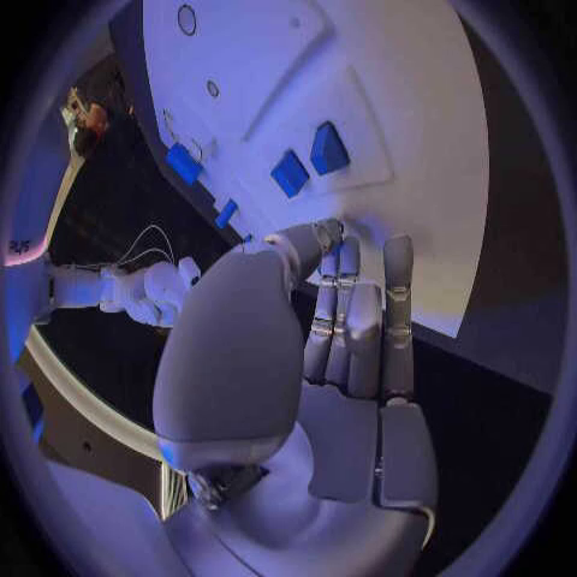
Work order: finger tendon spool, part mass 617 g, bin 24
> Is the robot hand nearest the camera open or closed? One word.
Open
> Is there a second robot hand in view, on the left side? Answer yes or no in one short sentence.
Yes, another robot hand is visible on the left.
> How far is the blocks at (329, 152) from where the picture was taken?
0.073 meters
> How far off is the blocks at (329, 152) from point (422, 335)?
0.268 meters
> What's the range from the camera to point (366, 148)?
0.070 meters
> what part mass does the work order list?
617 g
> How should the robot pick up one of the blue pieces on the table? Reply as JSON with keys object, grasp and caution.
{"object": "blue piece", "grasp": "pinch opposite sides between thumb and fingertips", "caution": "avoid knocking the neighbouring blue pieces"}
